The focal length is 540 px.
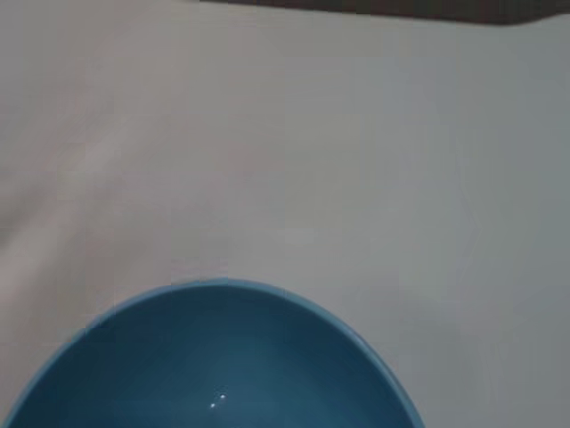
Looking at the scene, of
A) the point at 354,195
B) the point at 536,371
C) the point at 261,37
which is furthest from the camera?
the point at 261,37

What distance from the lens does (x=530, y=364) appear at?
0.285 meters

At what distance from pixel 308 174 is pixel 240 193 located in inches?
1.86

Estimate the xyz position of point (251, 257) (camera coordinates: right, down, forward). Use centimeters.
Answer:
(-2.4, 2.6, 33.1)

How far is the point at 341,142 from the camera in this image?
14.55 inches

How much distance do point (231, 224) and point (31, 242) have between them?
13.1 centimetres

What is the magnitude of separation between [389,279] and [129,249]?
0.164m

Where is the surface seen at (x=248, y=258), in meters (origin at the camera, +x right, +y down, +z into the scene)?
(-0.026, 0.026, 0.331)

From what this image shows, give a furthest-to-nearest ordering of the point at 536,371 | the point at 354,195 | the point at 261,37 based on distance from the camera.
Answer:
1. the point at 261,37
2. the point at 354,195
3. the point at 536,371

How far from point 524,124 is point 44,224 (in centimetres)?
32.5

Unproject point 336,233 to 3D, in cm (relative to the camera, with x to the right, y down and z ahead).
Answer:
(2.8, 1.1, 33.4)

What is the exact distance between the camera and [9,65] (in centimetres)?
44.7

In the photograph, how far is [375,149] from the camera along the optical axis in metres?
0.364

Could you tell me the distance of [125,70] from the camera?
1.407ft

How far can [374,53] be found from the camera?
410mm

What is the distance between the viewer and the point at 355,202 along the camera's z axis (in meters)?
0.344

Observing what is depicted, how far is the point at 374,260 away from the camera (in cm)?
32.2

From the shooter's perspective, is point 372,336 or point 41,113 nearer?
point 372,336

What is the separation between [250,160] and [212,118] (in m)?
0.050

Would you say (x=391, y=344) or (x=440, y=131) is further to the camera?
(x=440, y=131)

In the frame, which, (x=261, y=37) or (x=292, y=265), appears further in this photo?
(x=261, y=37)

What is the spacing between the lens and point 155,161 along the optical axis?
0.377 metres

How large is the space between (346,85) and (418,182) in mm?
97
